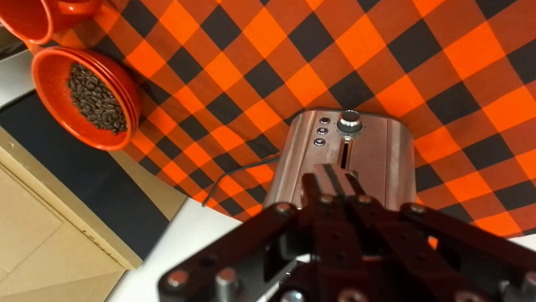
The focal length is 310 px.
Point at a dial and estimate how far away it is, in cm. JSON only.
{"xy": [349, 120], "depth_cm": 34.3}
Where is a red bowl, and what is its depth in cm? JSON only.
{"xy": [59, 96], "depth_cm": 48.6}
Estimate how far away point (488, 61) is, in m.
0.31
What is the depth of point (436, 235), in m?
0.11
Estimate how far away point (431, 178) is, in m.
0.42
